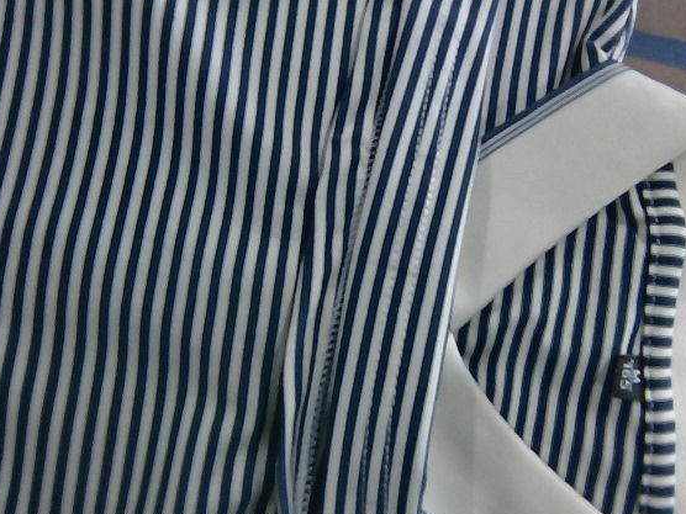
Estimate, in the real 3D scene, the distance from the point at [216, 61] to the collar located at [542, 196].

0.112m

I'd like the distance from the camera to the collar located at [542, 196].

0.184m

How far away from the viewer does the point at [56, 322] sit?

0.171m

